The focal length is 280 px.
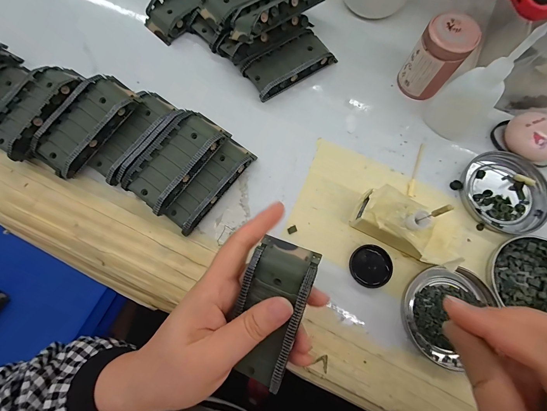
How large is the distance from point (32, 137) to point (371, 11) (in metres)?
0.372

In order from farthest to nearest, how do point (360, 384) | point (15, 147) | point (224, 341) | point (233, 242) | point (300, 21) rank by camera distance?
point (300, 21) → point (15, 147) → point (360, 384) → point (233, 242) → point (224, 341)

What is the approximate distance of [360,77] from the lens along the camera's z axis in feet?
1.005

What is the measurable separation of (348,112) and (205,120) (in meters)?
0.146

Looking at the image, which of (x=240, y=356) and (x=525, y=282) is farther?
(x=525, y=282)

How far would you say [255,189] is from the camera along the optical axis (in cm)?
26.8

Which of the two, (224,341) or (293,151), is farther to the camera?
(293,151)

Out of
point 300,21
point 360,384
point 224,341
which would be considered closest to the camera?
point 224,341

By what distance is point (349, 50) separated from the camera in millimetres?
317

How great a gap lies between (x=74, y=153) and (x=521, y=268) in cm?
40.7

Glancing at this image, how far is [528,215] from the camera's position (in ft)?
0.863

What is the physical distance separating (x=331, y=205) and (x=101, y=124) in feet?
0.718

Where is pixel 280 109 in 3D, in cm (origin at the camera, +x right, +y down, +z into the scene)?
(0.7, -10.1, 29.5)

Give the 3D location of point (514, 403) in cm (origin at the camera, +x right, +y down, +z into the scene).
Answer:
(11.7, 9.6, 13.6)

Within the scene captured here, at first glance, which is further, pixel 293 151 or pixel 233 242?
pixel 293 151

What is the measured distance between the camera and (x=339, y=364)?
22.6cm

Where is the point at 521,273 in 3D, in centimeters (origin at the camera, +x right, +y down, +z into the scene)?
(22.0, 6.0, 24.9)

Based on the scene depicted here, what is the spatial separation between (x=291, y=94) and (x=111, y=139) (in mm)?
186

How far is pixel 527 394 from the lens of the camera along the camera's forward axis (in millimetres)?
145

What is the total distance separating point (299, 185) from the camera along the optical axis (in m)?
0.270

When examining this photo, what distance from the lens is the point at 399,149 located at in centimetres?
28.2

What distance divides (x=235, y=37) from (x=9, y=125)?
229mm

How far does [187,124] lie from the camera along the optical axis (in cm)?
25.7
